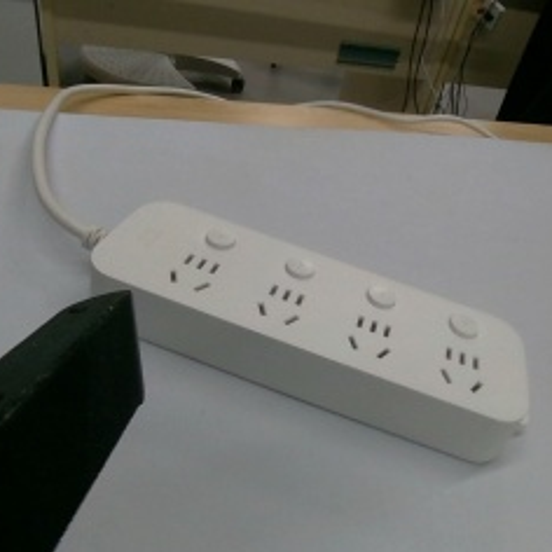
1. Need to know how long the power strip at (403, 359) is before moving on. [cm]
19.9 cm
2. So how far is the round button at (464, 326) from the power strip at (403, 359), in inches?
1.6 in
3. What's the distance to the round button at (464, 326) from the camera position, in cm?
24.1 cm
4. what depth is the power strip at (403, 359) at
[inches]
8.6 in
